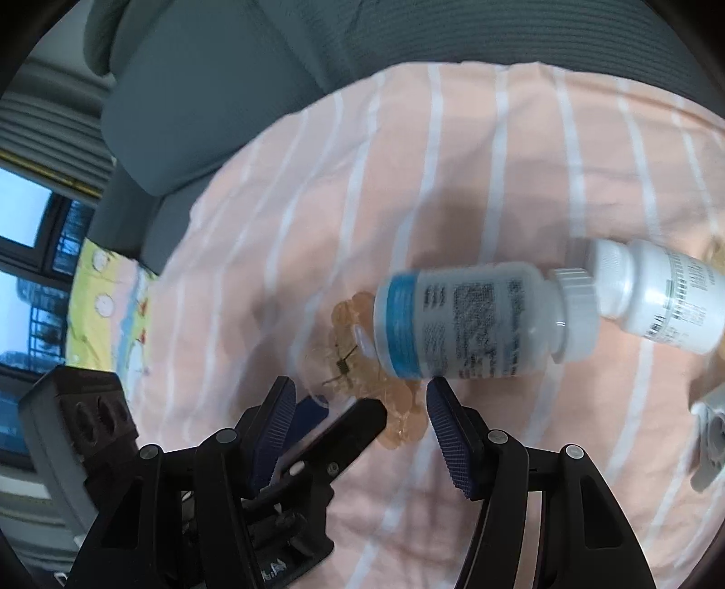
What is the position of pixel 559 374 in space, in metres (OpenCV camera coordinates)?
(0.093, 0.030, 0.104)

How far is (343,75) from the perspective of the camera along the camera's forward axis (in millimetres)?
193

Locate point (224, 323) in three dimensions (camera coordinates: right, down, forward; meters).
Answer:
(-0.113, 0.011, 0.214)

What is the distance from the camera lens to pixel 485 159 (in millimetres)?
145

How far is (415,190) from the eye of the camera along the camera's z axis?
0.546 ft

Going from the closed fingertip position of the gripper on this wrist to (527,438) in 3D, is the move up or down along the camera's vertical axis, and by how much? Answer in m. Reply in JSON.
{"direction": "down", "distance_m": 0.023}

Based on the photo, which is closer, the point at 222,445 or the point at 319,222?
the point at 222,445

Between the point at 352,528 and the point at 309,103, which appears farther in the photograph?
the point at 309,103

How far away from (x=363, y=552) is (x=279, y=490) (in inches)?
3.97

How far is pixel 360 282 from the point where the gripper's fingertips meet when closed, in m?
0.07

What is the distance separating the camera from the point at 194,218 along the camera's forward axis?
269mm

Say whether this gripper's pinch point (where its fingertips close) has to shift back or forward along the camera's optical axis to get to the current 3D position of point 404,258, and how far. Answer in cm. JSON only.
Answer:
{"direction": "forward", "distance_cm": 3.0}

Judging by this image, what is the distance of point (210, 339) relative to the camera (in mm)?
220

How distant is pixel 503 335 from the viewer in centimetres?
8.5

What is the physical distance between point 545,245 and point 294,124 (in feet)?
0.86

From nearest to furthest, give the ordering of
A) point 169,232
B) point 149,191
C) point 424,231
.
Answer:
point 424,231, point 169,232, point 149,191

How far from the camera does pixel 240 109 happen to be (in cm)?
25.8

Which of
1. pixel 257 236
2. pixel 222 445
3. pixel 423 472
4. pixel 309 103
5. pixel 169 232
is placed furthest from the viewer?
pixel 169 232

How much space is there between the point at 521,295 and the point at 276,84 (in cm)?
31.5

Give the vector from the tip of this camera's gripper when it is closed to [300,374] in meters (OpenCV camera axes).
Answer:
(-0.040, 0.005, 0.048)

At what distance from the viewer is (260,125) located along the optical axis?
276 mm

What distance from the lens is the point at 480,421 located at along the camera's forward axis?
0.262ft

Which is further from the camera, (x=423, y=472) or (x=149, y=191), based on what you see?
(x=149, y=191)

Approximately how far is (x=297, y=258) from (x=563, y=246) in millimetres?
168

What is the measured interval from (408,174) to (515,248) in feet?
0.28

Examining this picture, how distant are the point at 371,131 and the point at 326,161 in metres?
0.04

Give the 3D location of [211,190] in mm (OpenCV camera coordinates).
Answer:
(-169, -136, 267)
